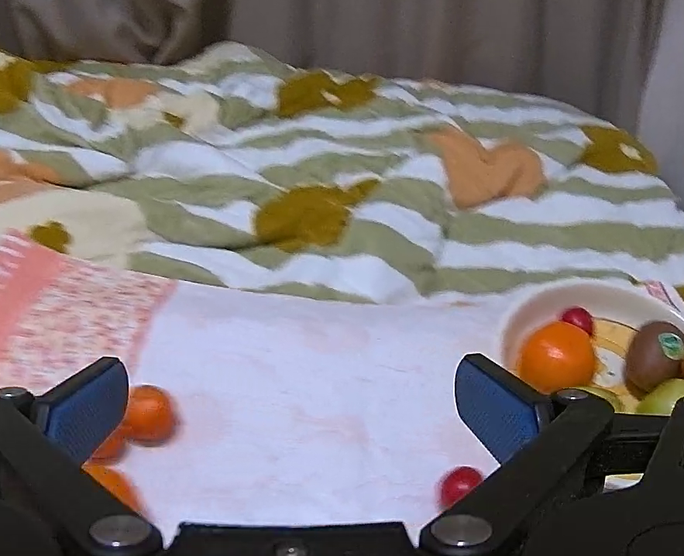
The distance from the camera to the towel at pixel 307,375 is 41 cm.
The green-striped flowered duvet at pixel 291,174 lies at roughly 96 cm from the camera.
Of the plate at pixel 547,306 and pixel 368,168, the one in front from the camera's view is the plate at pixel 547,306.
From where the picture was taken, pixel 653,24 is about 119 cm away.
